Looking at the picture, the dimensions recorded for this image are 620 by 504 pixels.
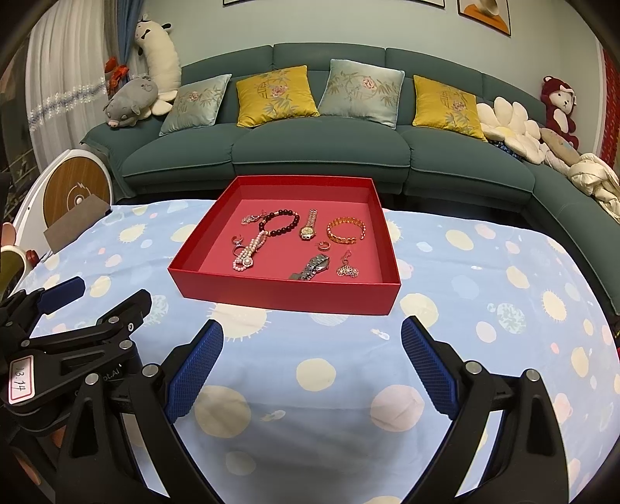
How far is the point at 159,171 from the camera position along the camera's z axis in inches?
35.62

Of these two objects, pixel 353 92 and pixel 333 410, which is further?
pixel 353 92

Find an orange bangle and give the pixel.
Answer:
(346, 231)

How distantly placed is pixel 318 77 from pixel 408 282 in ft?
4.394

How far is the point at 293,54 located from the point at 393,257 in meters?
1.498

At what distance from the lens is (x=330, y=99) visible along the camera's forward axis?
3.474 ft

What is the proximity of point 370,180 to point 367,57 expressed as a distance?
1.272 m

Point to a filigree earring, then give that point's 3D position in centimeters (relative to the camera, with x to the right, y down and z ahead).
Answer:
(347, 270), at (4.4, 2.2, 28.3)

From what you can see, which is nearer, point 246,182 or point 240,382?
point 240,382

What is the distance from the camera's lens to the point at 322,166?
32.86 inches

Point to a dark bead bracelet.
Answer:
(280, 226)

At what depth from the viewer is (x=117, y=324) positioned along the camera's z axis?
0.090 meters

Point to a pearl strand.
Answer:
[248, 254]

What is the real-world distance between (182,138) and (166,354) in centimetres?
112.1

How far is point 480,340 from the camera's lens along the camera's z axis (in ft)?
0.649

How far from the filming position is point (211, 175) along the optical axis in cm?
91.0

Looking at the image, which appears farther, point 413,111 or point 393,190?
point 413,111

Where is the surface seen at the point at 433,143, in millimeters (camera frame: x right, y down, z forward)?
(505, -442, 810)

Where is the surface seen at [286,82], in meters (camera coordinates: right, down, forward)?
(-0.127, -0.898, 1.037)

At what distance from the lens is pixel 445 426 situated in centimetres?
13.8

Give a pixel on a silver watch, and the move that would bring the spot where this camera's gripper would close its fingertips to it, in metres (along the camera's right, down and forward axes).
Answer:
[312,268], offset (0.001, -0.016, 0.154)

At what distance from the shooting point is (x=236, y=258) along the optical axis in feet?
1.012

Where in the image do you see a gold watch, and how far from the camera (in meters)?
(309, 226), 0.349 meters
